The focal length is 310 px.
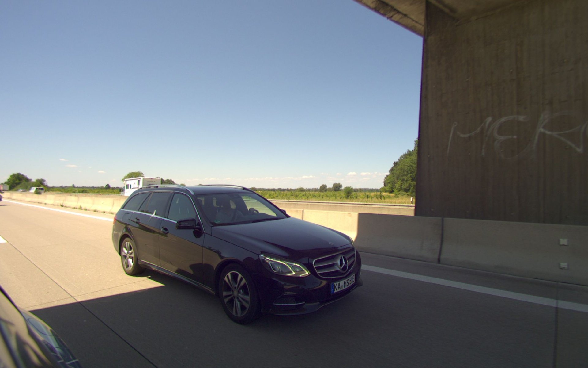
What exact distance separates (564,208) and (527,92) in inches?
85.0

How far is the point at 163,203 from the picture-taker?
22.5 feet

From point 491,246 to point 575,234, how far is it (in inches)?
44.1

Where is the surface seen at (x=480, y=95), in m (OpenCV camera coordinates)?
(3.89, -1.72, 6.23)

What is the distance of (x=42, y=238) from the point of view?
9169 mm

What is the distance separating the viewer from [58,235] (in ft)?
31.2

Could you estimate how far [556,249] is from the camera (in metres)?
4.82

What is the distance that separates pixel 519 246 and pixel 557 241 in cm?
50

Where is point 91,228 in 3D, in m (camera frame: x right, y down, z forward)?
(-7.25, 1.64, 11.18)

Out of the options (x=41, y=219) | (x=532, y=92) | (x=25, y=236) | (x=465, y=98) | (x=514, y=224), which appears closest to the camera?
(x=514, y=224)

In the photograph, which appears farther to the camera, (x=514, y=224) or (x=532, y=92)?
(x=532, y=92)

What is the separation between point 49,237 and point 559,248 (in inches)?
486

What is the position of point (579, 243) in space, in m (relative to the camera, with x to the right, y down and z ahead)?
(4.39, 0.88, 4.63)

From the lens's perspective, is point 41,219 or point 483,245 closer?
point 483,245

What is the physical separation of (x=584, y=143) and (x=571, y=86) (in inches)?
39.0

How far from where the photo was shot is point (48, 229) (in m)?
11.3

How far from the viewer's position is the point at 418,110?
23.0ft

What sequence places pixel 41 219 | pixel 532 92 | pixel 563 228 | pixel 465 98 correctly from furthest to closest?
1. pixel 41 219
2. pixel 465 98
3. pixel 532 92
4. pixel 563 228

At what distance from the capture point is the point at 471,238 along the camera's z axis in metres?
5.61

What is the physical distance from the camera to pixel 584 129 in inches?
207

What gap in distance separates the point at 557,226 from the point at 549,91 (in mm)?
2401

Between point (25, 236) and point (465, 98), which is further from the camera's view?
point (25, 236)

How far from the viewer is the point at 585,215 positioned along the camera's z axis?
5259 millimetres
